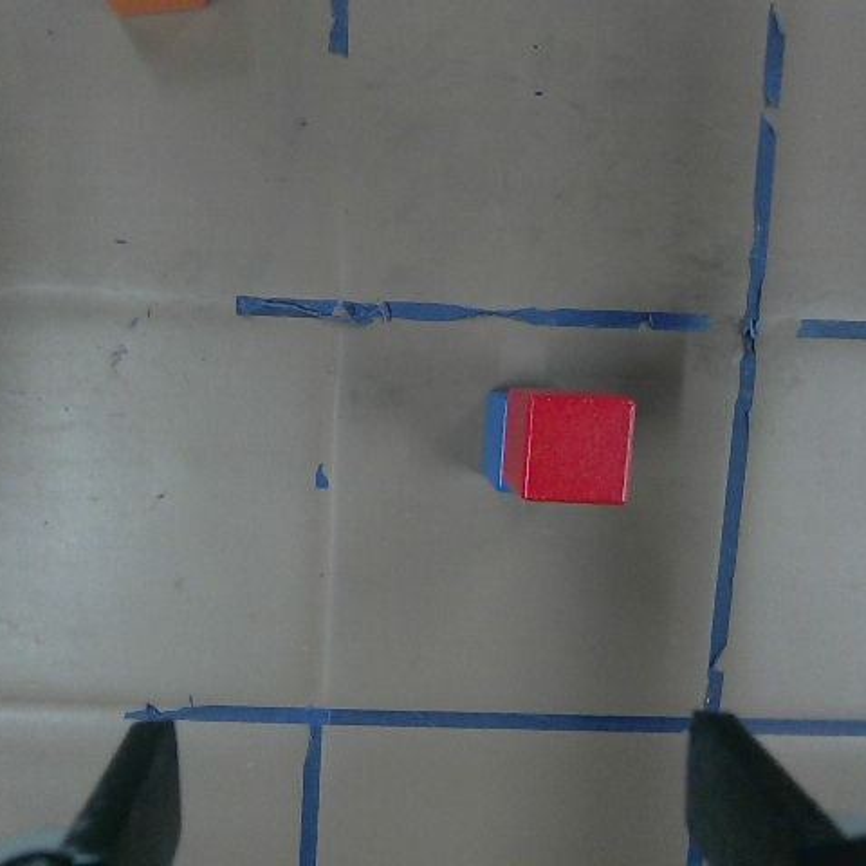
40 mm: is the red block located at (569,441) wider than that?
Yes

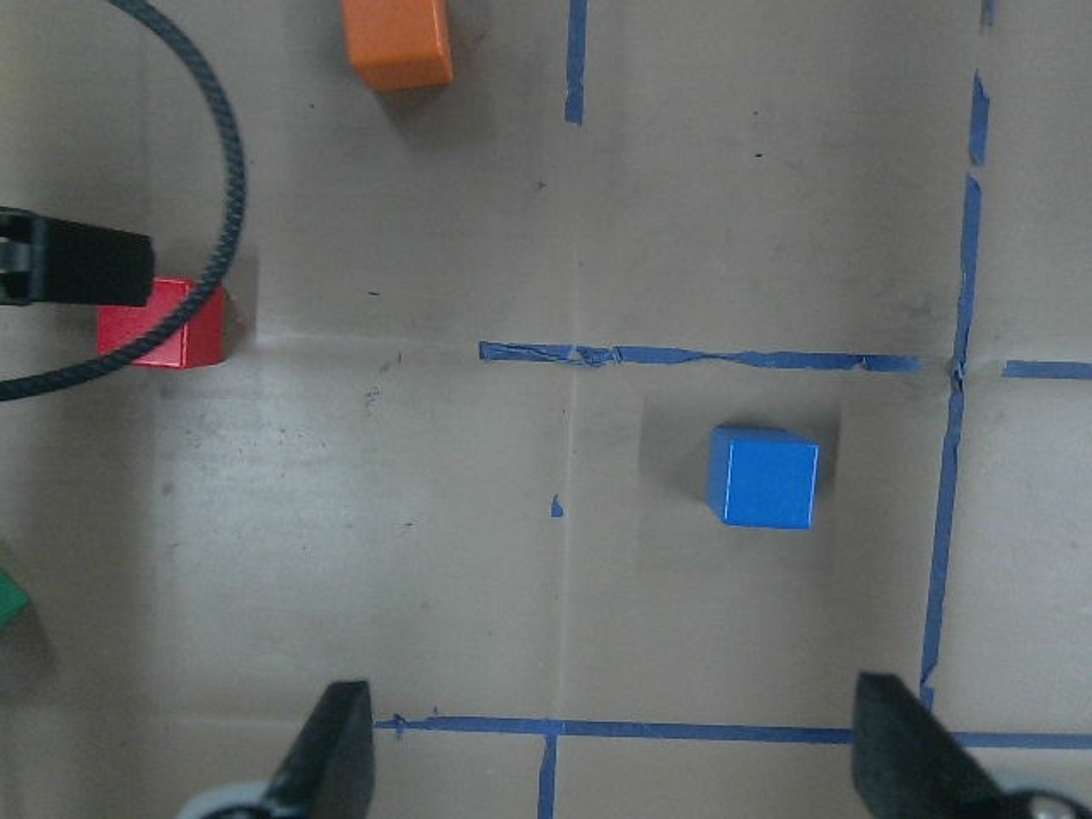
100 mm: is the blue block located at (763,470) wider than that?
No

